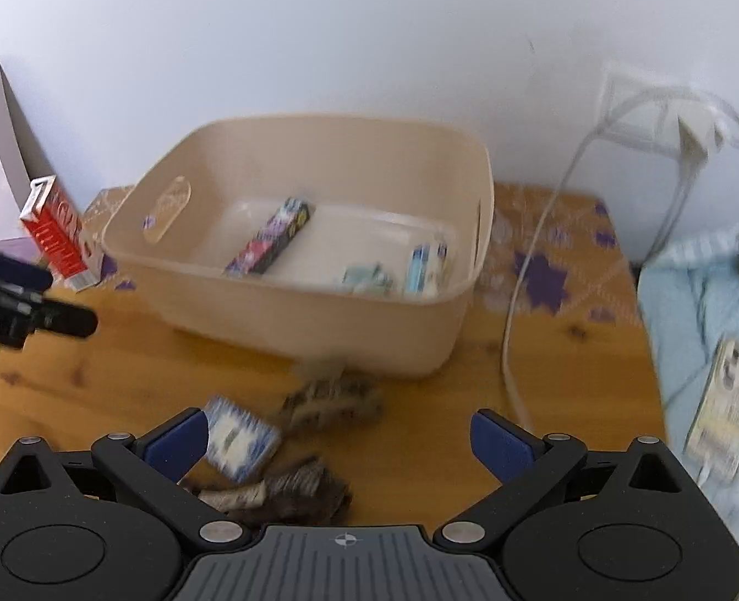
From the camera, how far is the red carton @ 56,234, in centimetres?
Its depth is about 33.7 centimetres.

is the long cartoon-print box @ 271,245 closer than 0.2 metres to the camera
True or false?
False.

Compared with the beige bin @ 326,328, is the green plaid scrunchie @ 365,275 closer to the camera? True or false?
False.

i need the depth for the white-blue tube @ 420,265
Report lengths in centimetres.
Roughly 37.7 centimetres.

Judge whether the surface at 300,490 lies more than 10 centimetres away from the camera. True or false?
True.

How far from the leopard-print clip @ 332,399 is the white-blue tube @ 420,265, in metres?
Around 0.164 metres.

